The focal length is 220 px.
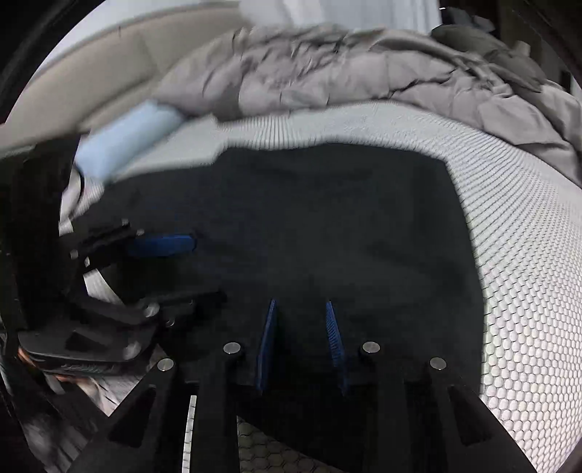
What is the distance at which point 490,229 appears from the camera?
166 mm

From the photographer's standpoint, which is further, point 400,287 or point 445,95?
point 445,95

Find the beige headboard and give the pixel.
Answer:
(108, 72)

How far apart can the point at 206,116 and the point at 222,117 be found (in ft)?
0.349

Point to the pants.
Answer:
(345,218)

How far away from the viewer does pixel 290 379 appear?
113 millimetres

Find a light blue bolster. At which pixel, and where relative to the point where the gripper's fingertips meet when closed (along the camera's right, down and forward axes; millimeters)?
(127, 142), offset (-577, -401, 407)

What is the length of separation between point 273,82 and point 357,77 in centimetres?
22.9

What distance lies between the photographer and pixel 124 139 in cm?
52.8

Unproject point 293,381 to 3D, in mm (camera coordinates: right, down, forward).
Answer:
(-2, 74, 112)

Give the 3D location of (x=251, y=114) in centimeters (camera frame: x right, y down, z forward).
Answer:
(-12.3, -35.7, 51.0)

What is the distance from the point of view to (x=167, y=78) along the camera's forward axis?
573 mm

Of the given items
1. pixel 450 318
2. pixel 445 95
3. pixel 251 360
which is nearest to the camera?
pixel 251 360

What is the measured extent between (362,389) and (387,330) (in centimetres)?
7.2

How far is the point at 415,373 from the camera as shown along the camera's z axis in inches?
2.54

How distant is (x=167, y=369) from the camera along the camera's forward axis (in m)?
0.064

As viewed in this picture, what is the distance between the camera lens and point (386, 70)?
1.349 ft

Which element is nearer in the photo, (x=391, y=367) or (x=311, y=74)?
(x=391, y=367)

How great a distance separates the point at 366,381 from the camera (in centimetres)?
6.6
